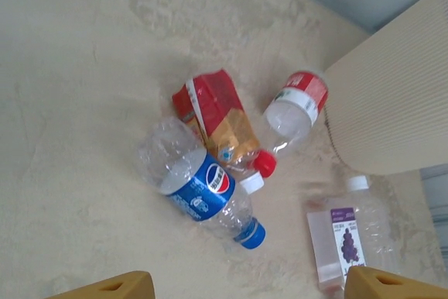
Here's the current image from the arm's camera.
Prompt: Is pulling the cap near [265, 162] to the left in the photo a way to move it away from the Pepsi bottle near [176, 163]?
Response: No

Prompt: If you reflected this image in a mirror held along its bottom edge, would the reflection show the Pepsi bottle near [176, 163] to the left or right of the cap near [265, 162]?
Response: Left

